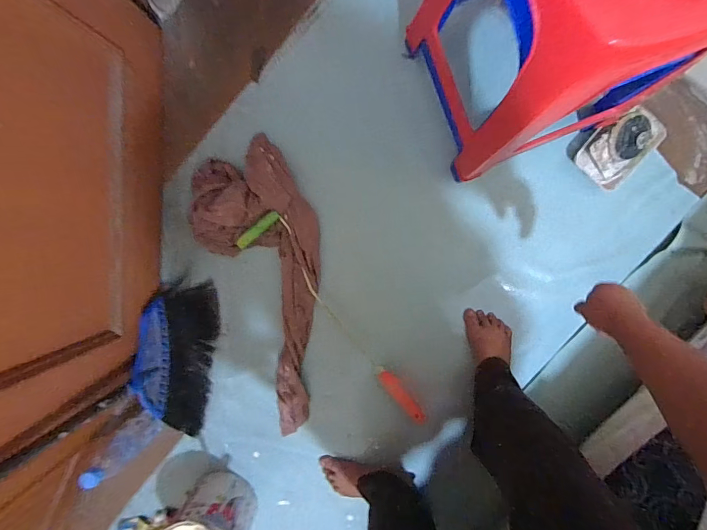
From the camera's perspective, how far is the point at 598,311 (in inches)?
21.47

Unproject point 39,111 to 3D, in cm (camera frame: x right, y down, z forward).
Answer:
(-47.5, -23.2, 58.7)

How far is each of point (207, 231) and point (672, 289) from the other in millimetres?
1081

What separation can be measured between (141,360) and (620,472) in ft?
3.15

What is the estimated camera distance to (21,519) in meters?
0.72

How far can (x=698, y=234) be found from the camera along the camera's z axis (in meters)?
0.89

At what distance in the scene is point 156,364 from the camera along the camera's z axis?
2.843ft

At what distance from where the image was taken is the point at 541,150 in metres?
0.85

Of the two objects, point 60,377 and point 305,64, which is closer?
point 60,377

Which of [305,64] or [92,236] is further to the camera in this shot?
[305,64]

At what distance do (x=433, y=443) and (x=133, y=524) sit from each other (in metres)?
0.80

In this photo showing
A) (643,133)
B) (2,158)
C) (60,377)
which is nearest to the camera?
(2,158)

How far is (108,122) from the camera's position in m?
0.72

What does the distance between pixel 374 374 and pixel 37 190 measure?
733 mm

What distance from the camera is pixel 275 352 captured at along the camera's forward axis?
95.3 centimetres

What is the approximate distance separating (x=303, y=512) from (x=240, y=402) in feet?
1.13

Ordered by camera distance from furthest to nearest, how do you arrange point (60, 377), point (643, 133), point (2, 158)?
point (643, 133) → point (60, 377) → point (2, 158)

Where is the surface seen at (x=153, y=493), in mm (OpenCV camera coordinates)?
(-512, 587, 996)

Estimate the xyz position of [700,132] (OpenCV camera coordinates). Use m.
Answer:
(0.774, -0.296, 0.866)

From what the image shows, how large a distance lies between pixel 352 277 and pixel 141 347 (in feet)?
1.60

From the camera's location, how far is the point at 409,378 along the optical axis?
0.95m

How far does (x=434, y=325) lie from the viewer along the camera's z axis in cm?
97.2

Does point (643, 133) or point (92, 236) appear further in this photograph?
point (643, 133)
